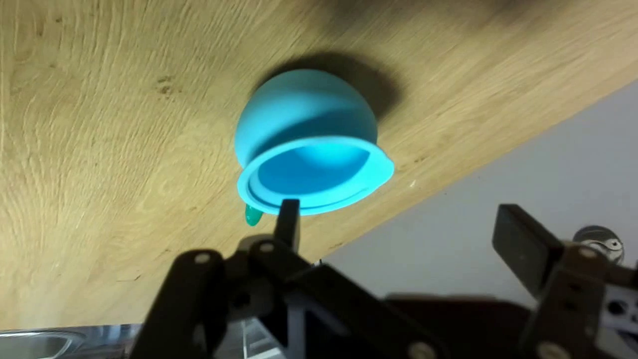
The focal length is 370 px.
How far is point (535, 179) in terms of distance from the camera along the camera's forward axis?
560 mm

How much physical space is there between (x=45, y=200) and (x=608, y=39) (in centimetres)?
49.8

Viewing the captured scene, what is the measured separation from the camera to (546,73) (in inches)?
12.40

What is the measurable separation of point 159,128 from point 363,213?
28.7 centimetres

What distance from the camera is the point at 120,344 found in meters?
1.08

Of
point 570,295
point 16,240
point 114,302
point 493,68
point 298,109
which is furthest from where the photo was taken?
point 114,302

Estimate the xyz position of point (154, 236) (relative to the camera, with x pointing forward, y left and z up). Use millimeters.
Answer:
(430, 198, -67)

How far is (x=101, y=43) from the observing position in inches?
8.24

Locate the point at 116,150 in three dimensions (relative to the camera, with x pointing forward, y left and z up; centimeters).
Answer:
(29.0, 16.3, 2.3)

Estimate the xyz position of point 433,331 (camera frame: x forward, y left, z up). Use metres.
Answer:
(0.082, -0.025, -0.034)

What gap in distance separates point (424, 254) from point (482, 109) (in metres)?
0.57

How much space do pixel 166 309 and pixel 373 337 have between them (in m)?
0.05

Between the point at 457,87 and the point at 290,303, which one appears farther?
the point at 457,87

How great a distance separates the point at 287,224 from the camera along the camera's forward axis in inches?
5.24

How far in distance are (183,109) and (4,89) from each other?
103mm

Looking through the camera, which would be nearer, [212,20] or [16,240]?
[212,20]

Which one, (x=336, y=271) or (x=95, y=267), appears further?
(x=95, y=267)

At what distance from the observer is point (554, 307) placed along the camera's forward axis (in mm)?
83

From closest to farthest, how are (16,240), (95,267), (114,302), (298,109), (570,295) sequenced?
(570,295), (298,109), (16,240), (95,267), (114,302)

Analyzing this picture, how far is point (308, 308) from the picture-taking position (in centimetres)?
8.9

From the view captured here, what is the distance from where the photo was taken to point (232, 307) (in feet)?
0.37

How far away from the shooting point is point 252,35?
223mm

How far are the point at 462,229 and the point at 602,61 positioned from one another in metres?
0.51
